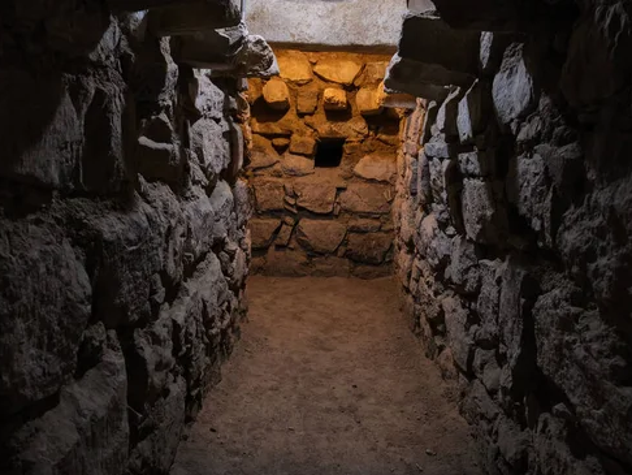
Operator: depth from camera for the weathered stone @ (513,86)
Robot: 303 centimetres.
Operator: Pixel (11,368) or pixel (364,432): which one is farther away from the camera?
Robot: Pixel (364,432).
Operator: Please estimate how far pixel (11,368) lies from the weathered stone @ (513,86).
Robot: 180 centimetres.
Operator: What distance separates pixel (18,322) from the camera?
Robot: 241 centimetres.
